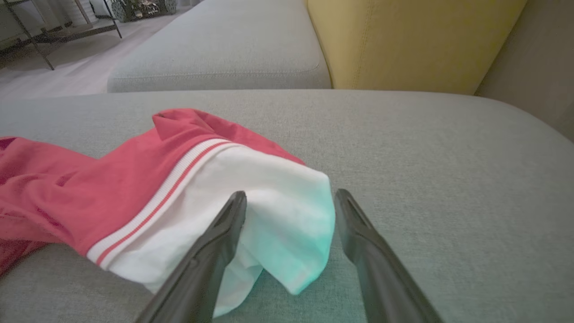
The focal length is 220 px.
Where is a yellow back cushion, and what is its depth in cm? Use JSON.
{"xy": [409, 45], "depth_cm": 40.5}
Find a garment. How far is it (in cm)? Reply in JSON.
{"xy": [128, 204], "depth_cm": 13.2}
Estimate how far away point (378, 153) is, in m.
0.229
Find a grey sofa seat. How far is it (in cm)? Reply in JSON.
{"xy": [238, 44], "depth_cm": 54.7}
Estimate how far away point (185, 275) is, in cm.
6.6
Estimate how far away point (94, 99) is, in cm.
34.1
